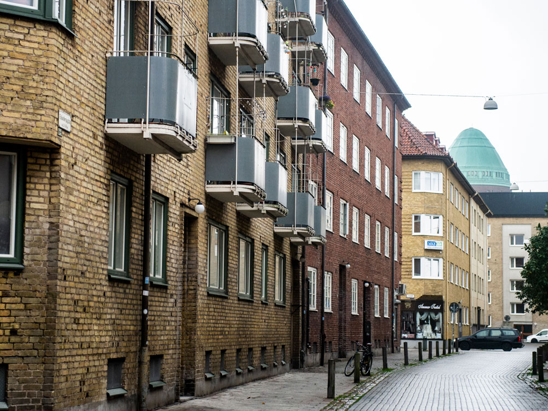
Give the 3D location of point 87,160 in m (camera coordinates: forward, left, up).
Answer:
(11.98, 2.54, 0.62)

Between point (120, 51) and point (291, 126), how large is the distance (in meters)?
12.4

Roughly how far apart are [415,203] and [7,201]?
50.0 m

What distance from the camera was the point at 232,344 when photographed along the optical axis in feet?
66.6

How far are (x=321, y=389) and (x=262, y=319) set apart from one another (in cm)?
402

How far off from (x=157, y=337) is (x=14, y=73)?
6036 mm

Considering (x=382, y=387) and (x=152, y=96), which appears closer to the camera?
(x=152, y=96)

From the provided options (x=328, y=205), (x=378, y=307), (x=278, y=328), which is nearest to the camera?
(x=278, y=328)

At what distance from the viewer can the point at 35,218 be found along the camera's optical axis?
428 inches

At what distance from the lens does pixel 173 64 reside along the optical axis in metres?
12.9

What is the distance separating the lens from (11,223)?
10.8 meters

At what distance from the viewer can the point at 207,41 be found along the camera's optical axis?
722 inches

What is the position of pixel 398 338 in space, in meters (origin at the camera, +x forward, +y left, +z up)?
(46.43, -6.59, -7.09)

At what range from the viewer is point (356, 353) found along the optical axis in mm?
21812

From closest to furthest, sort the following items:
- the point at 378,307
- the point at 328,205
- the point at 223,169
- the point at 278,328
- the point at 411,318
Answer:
the point at 223,169 < the point at 278,328 < the point at 328,205 < the point at 378,307 < the point at 411,318

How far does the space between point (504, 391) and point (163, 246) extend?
985 centimetres

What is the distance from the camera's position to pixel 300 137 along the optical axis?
1094 inches

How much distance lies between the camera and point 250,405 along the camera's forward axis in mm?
15861

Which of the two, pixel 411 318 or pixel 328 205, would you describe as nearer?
pixel 328 205

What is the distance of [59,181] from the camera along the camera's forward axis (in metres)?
11.0

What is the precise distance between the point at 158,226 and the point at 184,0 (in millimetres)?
4362

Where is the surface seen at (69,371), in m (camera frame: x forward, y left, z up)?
(11.26, 2.61, -2.12)

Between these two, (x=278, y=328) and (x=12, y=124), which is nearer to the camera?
(x=12, y=124)
